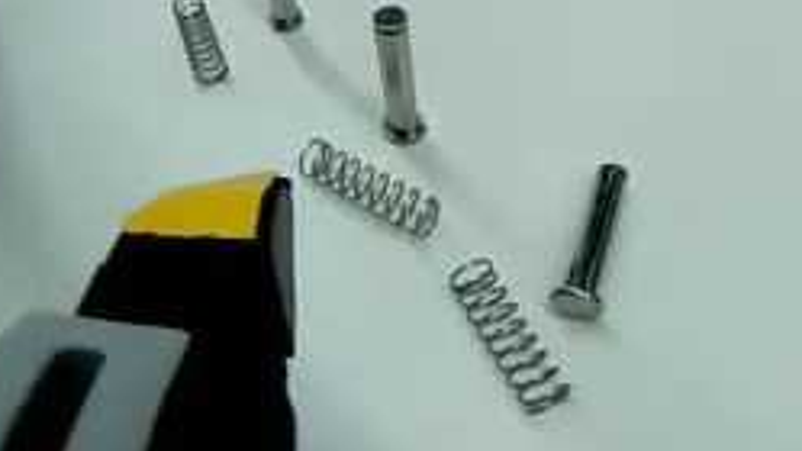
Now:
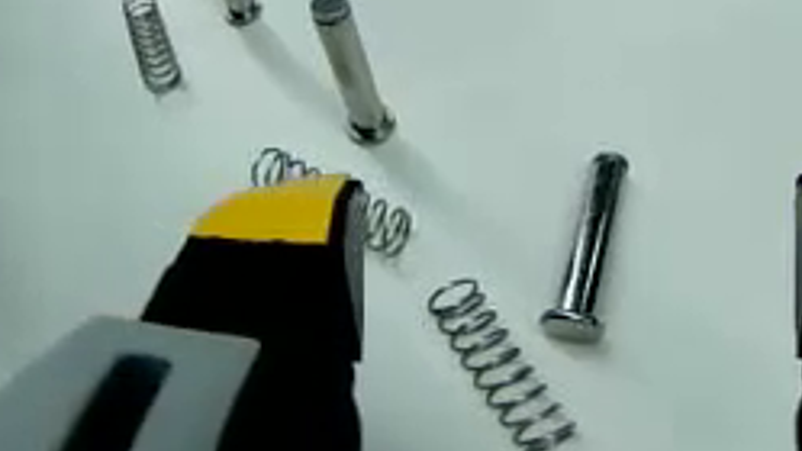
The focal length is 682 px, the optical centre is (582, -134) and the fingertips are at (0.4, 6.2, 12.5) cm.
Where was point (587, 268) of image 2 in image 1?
[591, 258]
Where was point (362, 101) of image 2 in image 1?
[401, 105]
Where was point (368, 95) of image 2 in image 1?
[407, 100]
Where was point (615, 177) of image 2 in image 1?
[616, 185]
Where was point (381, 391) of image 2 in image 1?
[403, 352]
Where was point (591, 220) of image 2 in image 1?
[594, 219]
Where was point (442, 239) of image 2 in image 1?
[463, 227]
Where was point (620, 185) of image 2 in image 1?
[620, 191]
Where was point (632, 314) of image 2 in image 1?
[627, 298]
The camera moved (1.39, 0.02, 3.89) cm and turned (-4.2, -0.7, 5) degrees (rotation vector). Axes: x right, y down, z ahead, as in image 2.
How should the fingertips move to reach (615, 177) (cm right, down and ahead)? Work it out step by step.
Same point in image 1: (616, 185)
Lens distortion: noticeable, but triangulation still works here
Without the rotation = (616, 185) rotated by (4.2, 0.7, -5) degrees = (648, 122)
Disparity in y = 122 - 177 = -55 px
Pixels from centre = 122 - (-134) = 256 px
Depth = (focal length * move down - pixels from centre * move ahead) / disparity = (682 * 0.02 - 256 * 3.89) / (-55) = (13.64 - 995.84) / (-55) = -982.2 / (-55) = 17.9 cm
Right of the camera ~ 1.0 cm
Down from the camera ~ 8.8 cm
From the fingertips = (right, down, depth) - fingertips = (1.0, 8.8, 17.9) - (0.4, 6.2, 12.5) = (0.6, 2.6, 5.4) cm
Is that point where the fingertips would close? no
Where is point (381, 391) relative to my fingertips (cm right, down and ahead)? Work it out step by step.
Same point in image 1: (403, 352)
Lens distortion: too large to triangulate
Estimated depth ~ 13.1 cm
Right of the camera ~ -5.2 cm
Down from the camera ~ 13.5 cm
From the fingertips = (right, down, depth) - fingertips = (-5.2, 13.5, 13.1) - (0.4, 6.2, 12.5) = (-5.6, 7.3, 0.6) cm
Is that point where the fingertips would close? no
